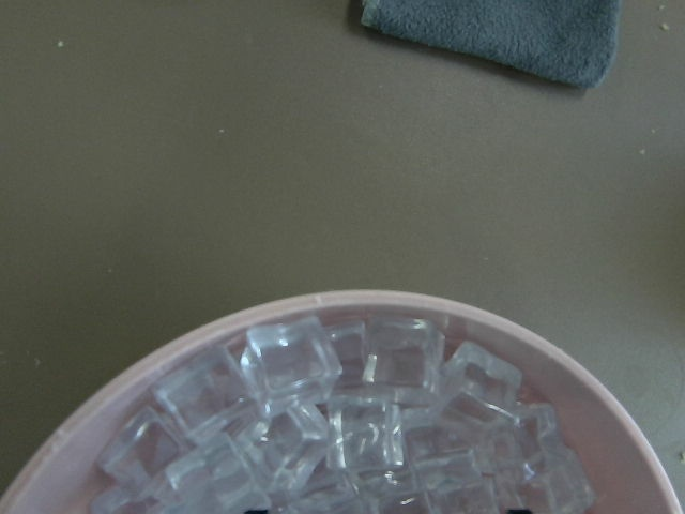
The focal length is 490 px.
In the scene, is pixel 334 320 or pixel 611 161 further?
pixel 611 161

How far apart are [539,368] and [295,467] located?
84 millimetres

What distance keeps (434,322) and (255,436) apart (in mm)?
62

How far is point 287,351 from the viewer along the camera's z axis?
141mm

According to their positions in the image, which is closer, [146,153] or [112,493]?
[112,493]

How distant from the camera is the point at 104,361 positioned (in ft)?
0.686

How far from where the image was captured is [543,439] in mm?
165

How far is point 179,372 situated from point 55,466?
3.6 cm

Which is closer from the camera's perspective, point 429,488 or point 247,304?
point 429,488

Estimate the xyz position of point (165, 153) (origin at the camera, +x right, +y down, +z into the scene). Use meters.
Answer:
(-0.078, -0.044, 0.215)

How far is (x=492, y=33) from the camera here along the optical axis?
0.228m

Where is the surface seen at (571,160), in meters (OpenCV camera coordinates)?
(0.113, -0.048, 0.247)

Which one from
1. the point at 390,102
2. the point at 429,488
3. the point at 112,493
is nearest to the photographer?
the point at 112,493

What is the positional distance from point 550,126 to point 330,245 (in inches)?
4.94

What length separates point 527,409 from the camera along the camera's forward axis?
16.3 cm

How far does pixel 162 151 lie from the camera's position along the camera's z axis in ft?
0.706

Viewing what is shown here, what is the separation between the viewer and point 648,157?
10.01 inches

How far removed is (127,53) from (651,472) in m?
0.251

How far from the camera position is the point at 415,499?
6.32 inches

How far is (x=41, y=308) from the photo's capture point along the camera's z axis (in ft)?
0.675

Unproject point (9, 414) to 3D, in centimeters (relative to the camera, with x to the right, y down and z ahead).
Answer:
(-13.8, 6.6, 20.2)

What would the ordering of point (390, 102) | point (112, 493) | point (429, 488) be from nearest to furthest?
point (112, 493), point (429, 488), point (390, 102)

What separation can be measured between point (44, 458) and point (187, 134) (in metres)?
0.142
